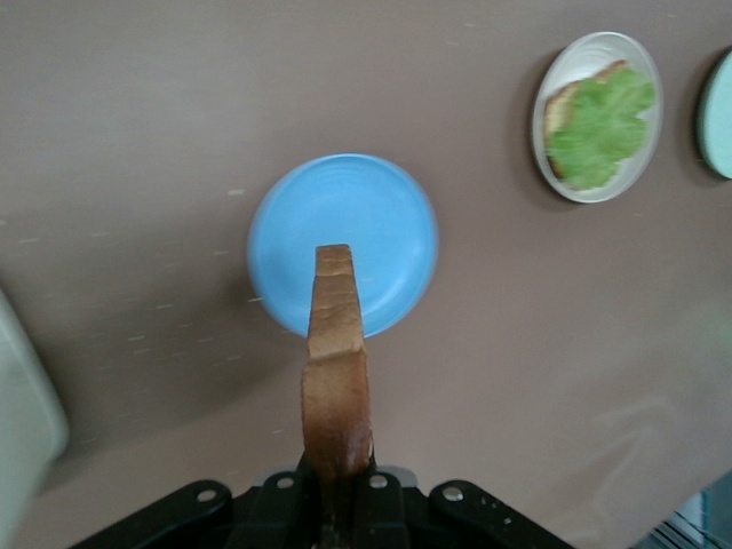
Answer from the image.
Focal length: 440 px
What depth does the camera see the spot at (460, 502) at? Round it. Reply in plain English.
It's roughly 4 inches from the lens.
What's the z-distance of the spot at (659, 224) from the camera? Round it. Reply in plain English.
Estimated at 26 inches.
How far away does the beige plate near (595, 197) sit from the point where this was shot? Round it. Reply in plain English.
That's 22 inches.
